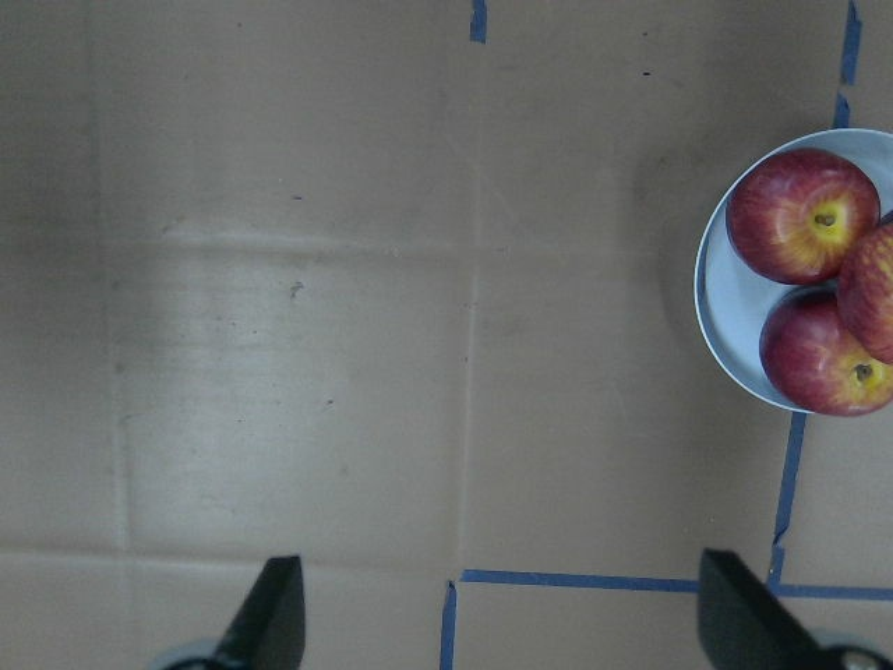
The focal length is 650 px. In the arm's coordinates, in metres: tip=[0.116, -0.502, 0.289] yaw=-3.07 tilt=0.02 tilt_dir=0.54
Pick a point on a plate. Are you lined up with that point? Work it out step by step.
Plate: at (736, 299)
Spot straight below the gripper: (477, 367)
Error right in the image ≈ 0.172 m
Error up in the image ≈ 0.044 m
Image right, in the arm's axes = (cos(yaw), sin(yaw)) = (cos(-3.07), sin(-3.07)) = (-0.997, -0.072)
Image up, in the arm's axes = (-sin(yaw), cos(yaw)) = (0.072, -0.997)
Move = error right × image right + error up × image up = 0.172 × (-0.997, -0.072) + 0.044 × (0.072, -0.997) = (-0.168, -0.056) m
Goal = tip + move = (0.116, -0.502) + (-0.168, -0.056) = (-0.052, -0.558) m
Length of the move = √((-0.168)² + (-0.056)²) = 0.177 m
Lined up (within 0.02 m)? 0.177 ≥ 0.02, so no
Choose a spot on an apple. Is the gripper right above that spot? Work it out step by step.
Apple: at (798, 210)
Spot straight below the gripper: (477, 367)
Error right in the image ≈ 0.177 m
Error up in the image ≈ 0.098 m
Image right, in the arm's axes = (cos(yaw), sin(yaw)) = (cos(-3.07), sin(-3.07)) = (-0.997, -0.072)
Image up, in the arm's axes = (-sin(yaw), cos(yaw)) = (0.072, -0.997)
Move = error right × image right + error up × image up = 0.177 × (-0.997, -0.072) + 0.098 × (0.072, -0.997) = (-0.169, -0.110) m
Goal = tip + move = (0.116, -0.502) + (-0.169, -0.110) = (-0.053, -0.612) m
Length of the move = √((-0.169)² + (-0.110)²) = 0.202 m
Lined up (within 0.02 m)? 0.202 ≥ 0.02, so no
